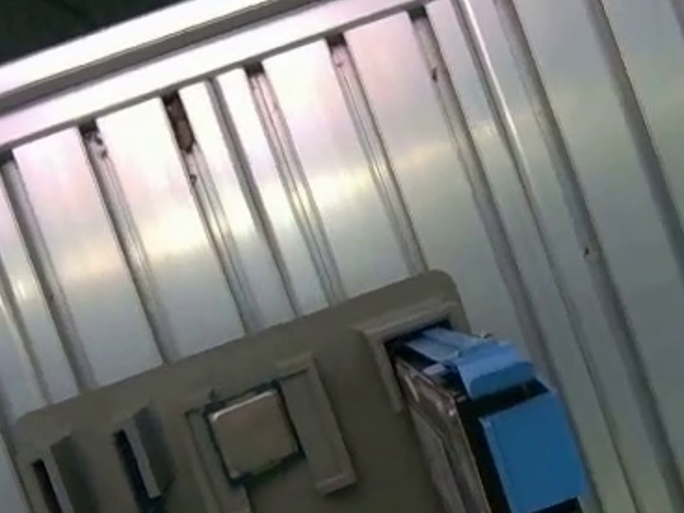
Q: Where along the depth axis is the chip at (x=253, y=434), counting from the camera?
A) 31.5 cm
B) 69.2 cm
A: A
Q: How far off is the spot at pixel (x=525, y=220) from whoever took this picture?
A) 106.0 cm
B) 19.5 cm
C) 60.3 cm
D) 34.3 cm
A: D
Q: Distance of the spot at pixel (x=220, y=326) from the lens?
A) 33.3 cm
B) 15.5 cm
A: A
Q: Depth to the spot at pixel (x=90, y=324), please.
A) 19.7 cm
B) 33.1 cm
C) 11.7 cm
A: B
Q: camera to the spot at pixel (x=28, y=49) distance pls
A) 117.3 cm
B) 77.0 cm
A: A
